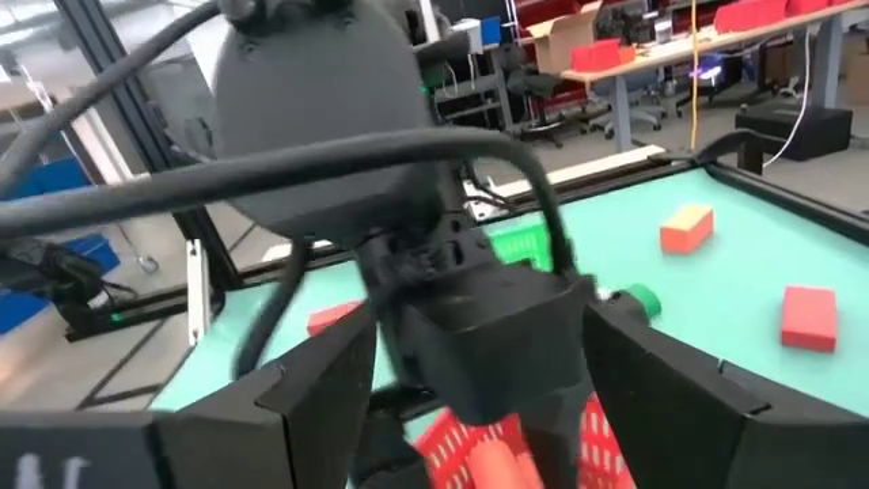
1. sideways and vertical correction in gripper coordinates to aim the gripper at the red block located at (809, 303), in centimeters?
Right 27.4 centimeters and down 10.1 centimeters.
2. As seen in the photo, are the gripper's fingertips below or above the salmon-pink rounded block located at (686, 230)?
Below.
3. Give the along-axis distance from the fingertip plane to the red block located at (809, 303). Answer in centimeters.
Approx. 19.8 centimeters.
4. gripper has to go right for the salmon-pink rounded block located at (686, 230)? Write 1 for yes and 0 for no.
1
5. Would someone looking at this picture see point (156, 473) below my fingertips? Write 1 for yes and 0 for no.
1.
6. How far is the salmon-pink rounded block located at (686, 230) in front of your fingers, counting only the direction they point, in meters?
Approx. 0.327 meters.
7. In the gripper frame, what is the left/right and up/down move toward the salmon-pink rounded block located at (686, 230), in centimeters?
Right 24.4 centimeters and down 8.6 centimeters.
